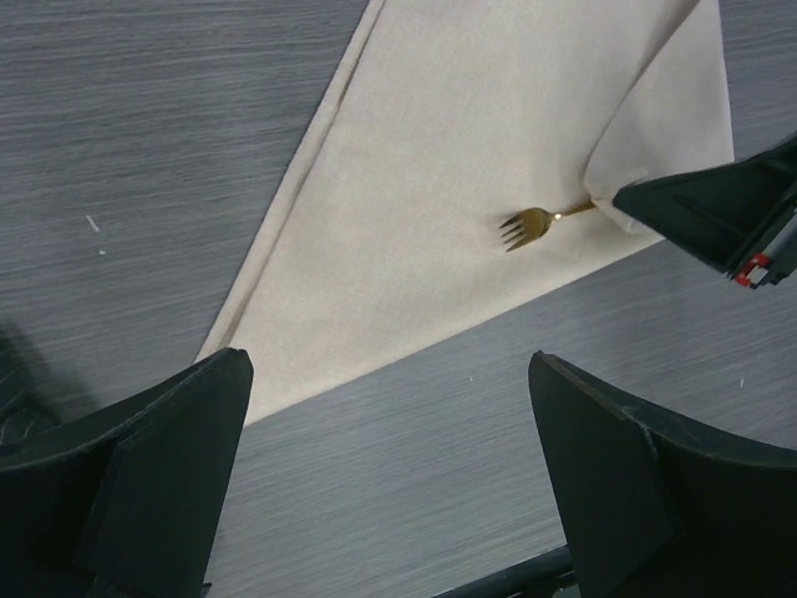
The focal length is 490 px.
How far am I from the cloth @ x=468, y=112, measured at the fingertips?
10.1 inches
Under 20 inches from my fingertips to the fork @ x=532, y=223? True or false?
true
